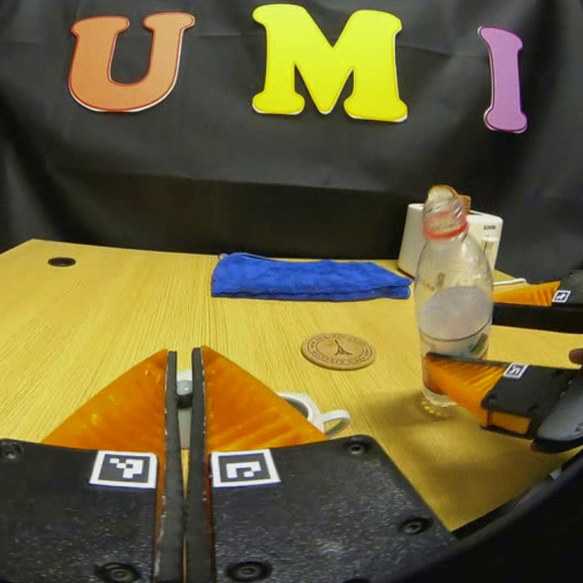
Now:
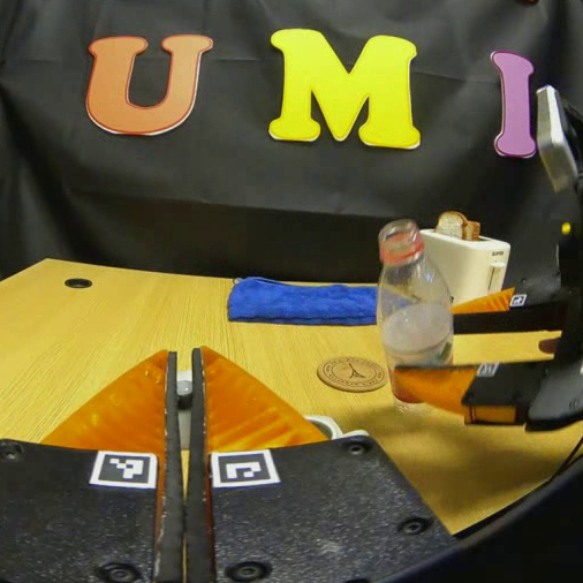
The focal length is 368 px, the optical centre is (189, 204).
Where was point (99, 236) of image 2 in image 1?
[82, 213]
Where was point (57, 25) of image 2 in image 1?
[39, 8]
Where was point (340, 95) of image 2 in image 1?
[324, 68]
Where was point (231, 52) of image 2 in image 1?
[213, 28]
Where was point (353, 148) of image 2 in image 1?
[338, 120]
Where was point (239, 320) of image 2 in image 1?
[222, 296]
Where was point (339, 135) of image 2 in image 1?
[324, 108]
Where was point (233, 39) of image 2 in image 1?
[215, 16]
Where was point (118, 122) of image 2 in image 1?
[100, 100]
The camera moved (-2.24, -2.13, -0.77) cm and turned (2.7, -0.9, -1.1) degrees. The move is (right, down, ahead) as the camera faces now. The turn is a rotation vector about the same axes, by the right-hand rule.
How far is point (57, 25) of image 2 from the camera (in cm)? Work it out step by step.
Match in image 1: (39, 8)
Lens distortion: too large to triangulate
Depth ≈ 87.4 cm
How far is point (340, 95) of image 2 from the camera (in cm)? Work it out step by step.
Match in image 1: (324, 68)
Lens distortion: too large to triangulate
Depth ≈ 74.2 cm
